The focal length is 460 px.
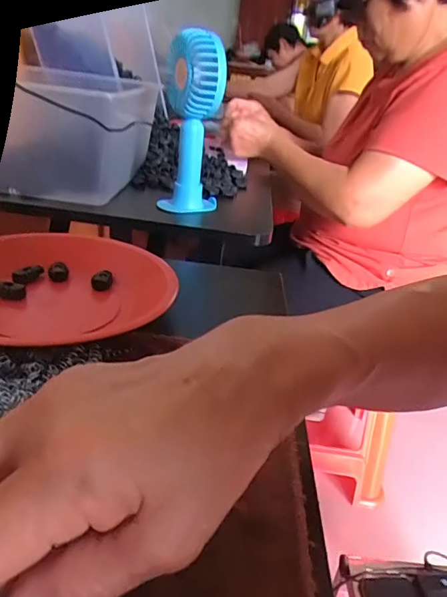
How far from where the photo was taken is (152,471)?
0.140 meters

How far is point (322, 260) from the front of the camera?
3.063 ft

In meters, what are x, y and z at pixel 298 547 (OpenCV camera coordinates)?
(0.034, 0.112, 0.208)

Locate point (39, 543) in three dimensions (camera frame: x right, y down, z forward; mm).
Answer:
(-51, 68, 128)

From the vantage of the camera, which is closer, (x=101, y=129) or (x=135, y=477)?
(x=135, y=477)

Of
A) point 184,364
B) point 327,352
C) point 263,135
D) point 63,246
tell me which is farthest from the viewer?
point 263,135

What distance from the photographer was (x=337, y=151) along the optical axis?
104.3 cm

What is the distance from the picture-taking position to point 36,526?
0.127m

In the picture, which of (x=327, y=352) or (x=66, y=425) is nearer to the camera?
(x=66, y=425)

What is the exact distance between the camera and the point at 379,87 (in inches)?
35.36

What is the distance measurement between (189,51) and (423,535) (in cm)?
112.1

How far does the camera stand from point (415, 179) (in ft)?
2.592

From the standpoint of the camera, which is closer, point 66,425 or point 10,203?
point 66,425

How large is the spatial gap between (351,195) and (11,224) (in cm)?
52.0

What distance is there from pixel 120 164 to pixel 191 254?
0.561ft

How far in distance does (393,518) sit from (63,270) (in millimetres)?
1030

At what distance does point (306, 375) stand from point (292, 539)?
85 millimetres

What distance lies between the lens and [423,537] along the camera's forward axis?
1082mm

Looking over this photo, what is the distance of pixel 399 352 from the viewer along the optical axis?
0.769ft

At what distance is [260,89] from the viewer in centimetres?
240.1

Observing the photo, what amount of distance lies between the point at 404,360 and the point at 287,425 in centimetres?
8.9

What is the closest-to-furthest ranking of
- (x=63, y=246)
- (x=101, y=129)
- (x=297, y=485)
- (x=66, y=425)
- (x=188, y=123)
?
(x=66, y=425), (x=297, y=485), (x=63, y=246), (x=101, y=129), (x=188, y=123)

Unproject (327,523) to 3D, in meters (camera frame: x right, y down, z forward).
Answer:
(0.257, 0.553, 1.140)
